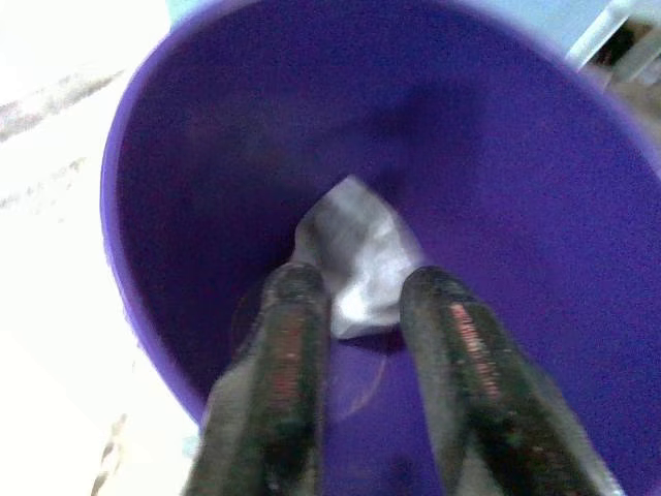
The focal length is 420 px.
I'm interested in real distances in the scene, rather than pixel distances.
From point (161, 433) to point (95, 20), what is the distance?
88.8cm

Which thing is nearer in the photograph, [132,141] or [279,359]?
[279,359]

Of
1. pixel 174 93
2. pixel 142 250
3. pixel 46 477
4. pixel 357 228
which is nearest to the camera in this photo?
pixel 142 250

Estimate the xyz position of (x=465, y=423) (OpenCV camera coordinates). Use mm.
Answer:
(19, 26, 61)

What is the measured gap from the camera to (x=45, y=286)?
2.202 ft

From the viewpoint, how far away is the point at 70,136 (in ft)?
2.619

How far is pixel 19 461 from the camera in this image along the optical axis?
1.862 ft

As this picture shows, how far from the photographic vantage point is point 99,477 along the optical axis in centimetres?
57.8

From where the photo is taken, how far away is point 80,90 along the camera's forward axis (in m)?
0.848

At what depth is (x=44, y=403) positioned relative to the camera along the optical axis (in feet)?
1.974

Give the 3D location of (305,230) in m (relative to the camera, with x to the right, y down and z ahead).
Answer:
(-0.024, -0.012, 0.366)

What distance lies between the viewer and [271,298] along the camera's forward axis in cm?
8.4

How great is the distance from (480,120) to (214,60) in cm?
19.7

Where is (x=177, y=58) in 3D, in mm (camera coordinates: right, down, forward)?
(-66, -79, 177)

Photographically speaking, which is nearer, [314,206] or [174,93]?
[174,93]

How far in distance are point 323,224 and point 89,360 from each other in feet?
1.641

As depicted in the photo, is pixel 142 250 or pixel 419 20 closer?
pixel 142 250

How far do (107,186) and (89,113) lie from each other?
2.762 feet

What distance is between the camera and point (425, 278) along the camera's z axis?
0.093m

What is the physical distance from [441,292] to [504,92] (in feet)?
0.836

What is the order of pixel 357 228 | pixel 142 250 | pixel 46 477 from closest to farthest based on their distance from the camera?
1. pixel 142 250
2. pixel 357 228
3. pixel 46 477

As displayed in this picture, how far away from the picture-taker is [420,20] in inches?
10.26

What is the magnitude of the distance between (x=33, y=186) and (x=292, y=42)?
0.713 meters
